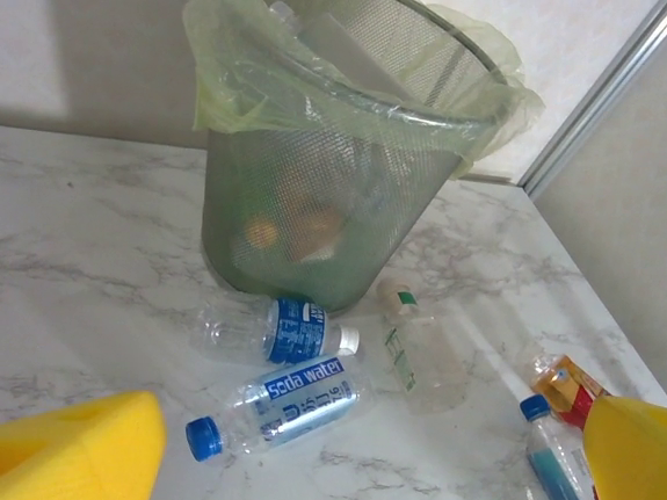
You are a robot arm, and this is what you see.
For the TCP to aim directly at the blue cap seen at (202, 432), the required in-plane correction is 14 centimetres to the left and 21 centimetres down.
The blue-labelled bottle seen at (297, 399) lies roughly 31 centimetres from the fingertips.
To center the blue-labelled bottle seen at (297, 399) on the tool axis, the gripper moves 7 centimetres to the left and 21 centimetres down.
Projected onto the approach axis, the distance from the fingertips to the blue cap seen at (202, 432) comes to 18 centimetres.
